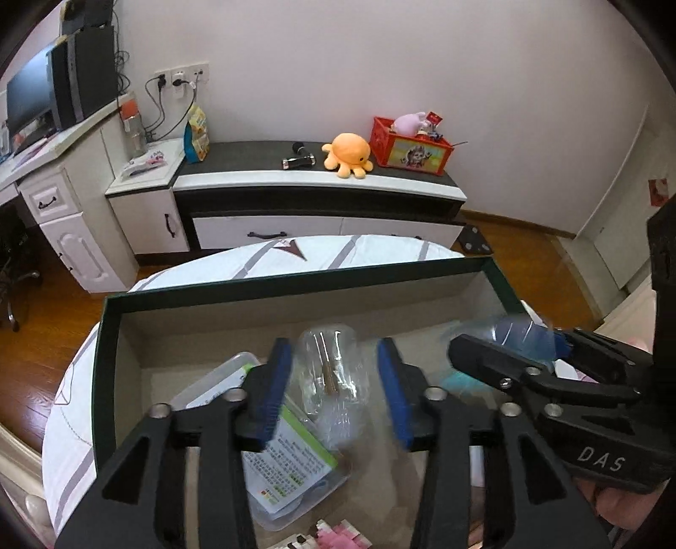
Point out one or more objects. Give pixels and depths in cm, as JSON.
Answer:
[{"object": "green box", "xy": [296, 283], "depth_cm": 14.7}]

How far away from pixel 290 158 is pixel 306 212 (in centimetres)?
23.4

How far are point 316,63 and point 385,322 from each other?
107.0cm

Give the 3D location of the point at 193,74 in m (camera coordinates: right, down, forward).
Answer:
(-0.555, -0.816, 0.691)

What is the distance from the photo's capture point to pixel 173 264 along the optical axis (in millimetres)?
1035

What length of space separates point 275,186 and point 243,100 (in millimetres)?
465

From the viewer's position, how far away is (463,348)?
0.113 metres

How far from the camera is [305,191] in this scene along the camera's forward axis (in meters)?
0.873

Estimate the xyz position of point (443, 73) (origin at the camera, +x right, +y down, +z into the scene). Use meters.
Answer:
(0.508, -0.932, 0.830)

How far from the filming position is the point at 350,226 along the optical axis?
1.028 m

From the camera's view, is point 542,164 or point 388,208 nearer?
point 388,208

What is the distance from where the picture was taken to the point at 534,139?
1093mm

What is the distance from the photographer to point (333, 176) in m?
0.885

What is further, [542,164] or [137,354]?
[542,164]

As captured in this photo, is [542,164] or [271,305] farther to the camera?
[542,164]

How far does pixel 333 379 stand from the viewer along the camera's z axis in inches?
4.82

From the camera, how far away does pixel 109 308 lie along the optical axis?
0.358 feet
